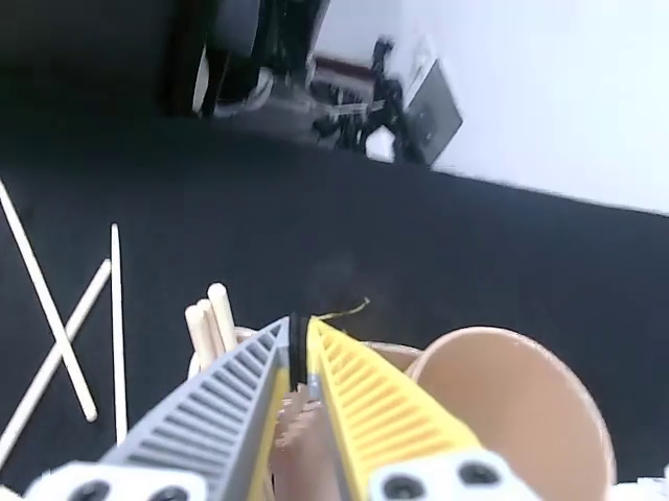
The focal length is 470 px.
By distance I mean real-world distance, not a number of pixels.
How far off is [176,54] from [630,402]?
57.7 centimetres

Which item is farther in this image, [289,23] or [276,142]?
[289,23]

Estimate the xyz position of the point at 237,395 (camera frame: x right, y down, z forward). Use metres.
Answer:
(-0.017, 0.031, 0.096)

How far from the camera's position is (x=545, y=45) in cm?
111.0

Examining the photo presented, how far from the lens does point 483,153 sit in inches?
51.18

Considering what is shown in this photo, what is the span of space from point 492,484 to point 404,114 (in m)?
1.819

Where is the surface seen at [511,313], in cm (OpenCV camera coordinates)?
(18.2, 6.7, 46.1)

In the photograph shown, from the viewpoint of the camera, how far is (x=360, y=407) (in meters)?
0.096

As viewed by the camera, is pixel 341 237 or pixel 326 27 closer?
pixel 341 237

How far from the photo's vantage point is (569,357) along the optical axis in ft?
1.483

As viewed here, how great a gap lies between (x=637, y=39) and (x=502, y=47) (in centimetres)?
42.5

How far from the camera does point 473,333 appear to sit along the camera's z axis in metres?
0.185

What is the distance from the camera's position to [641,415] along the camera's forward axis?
0.438 m

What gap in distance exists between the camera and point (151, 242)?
368 millimetres

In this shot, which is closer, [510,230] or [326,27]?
[510,230]

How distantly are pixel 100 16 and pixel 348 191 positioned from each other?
10.96 inches

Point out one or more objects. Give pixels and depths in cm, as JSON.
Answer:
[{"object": "top cup", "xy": [517, 419], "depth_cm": 19.8}]

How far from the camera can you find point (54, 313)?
1.029 ft
